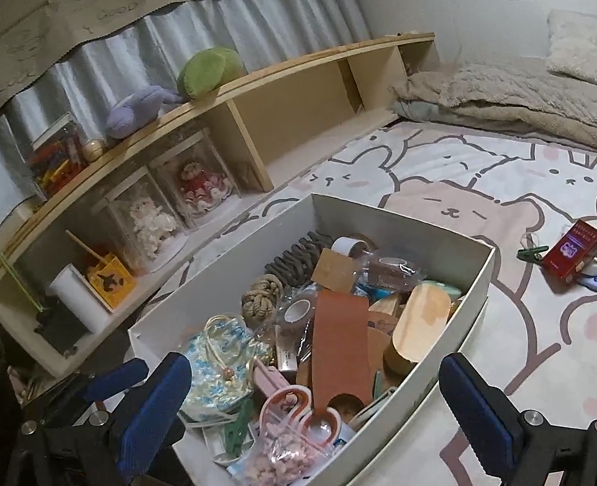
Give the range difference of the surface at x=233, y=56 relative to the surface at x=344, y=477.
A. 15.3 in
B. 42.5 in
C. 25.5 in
A. 15.3 in
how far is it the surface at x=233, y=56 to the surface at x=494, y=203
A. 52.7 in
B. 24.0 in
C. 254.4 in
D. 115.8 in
B. 24.0 in
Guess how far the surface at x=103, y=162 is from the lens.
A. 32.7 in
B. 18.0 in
B. 18.0 in
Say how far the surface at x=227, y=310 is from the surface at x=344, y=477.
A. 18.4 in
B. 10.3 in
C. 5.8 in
B. 10.3 in
